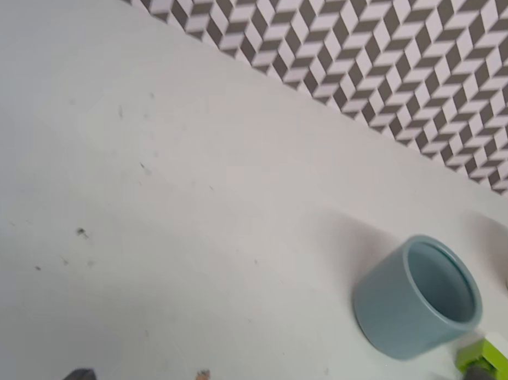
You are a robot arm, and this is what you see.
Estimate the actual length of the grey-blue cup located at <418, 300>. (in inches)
3.9 inches
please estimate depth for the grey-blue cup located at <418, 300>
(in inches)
10.5 inches
